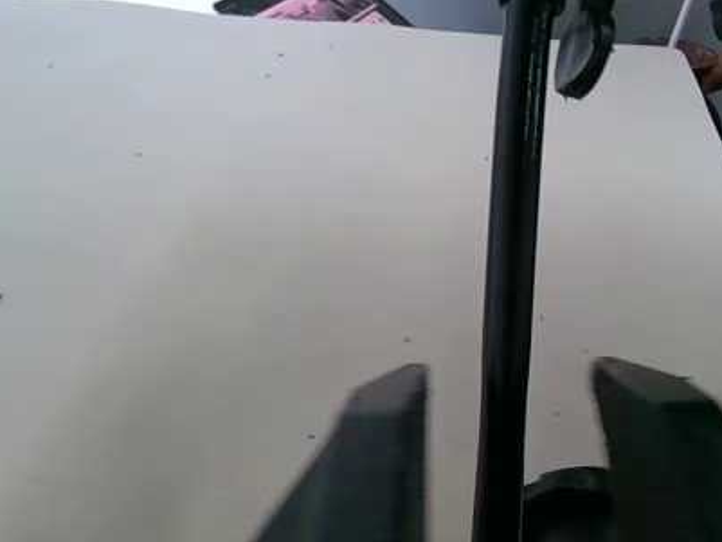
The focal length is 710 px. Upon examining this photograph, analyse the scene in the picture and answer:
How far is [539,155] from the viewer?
0.098m

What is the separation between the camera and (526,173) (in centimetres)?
9.6

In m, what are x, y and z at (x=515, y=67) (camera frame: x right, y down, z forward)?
(0.021, -0.028, 0.098)

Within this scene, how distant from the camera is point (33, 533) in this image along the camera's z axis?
0.635ft

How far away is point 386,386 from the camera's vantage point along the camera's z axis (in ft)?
0.318

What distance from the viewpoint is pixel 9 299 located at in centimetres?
27.7

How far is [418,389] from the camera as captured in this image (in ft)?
0.310

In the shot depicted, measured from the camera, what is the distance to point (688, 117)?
1.276 ft

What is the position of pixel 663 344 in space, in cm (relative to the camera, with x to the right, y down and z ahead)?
(10.6, 2.6, 24.0)

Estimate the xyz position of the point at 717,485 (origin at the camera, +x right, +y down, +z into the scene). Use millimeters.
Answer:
(34, 21, 64)

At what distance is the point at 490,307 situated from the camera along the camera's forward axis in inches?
3.78

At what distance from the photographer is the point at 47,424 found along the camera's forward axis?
0.225 meters
